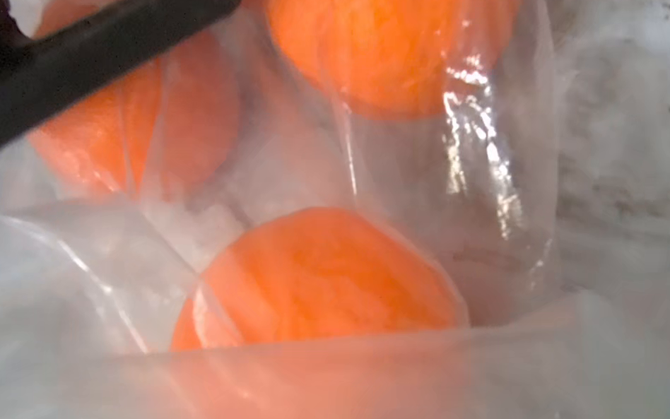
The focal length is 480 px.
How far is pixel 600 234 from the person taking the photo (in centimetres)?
11.7

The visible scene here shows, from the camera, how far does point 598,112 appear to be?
0.409 ft

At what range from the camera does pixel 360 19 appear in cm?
11.1

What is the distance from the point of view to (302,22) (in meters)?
0.117

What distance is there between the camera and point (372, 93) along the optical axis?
11.8 centimetres

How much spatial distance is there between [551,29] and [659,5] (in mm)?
27

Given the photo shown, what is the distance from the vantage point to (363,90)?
11.7cm

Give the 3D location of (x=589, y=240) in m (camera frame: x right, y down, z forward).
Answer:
(0.067, 0.008, 0.118)

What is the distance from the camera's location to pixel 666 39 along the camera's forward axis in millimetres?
120

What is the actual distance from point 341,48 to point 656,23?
84 millimetres

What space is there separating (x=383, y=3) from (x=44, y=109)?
0.074 m

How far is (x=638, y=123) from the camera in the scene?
119 mm

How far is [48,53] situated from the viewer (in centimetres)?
10.5

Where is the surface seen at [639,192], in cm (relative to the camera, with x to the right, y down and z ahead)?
(7.8, -0.4, 11.5)

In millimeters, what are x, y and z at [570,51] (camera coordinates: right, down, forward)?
(67, -41, 133)
